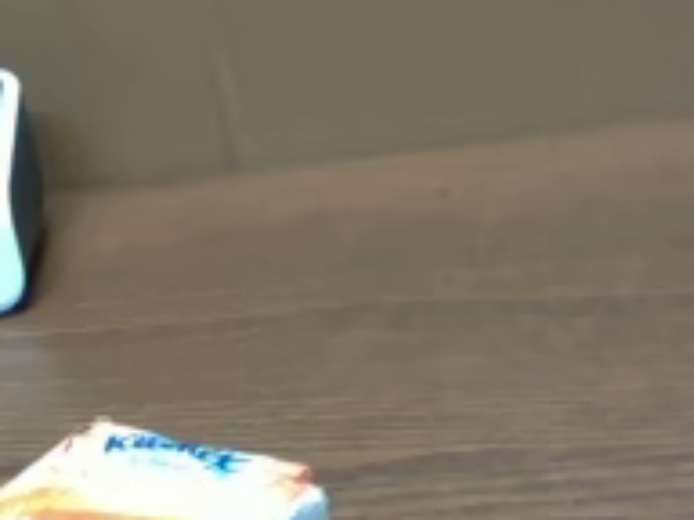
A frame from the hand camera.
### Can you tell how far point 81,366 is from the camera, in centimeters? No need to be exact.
Close to 49 centimeters.

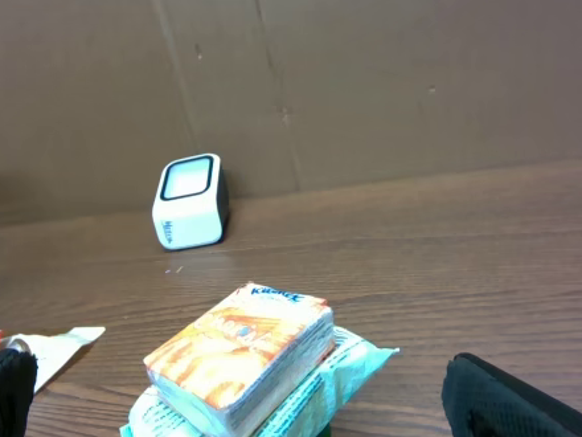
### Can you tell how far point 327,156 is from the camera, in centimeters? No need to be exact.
Close to 62 centimeters.

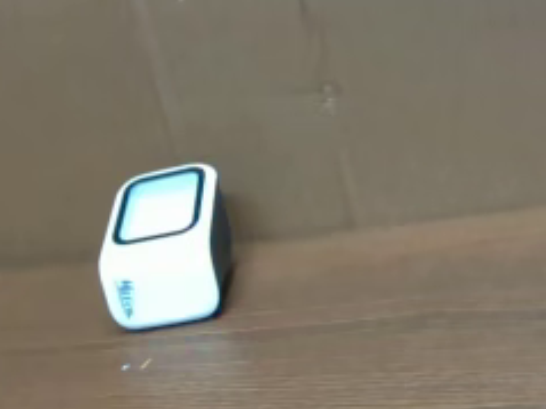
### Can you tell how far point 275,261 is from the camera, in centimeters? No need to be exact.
Close to 63 centimeters.

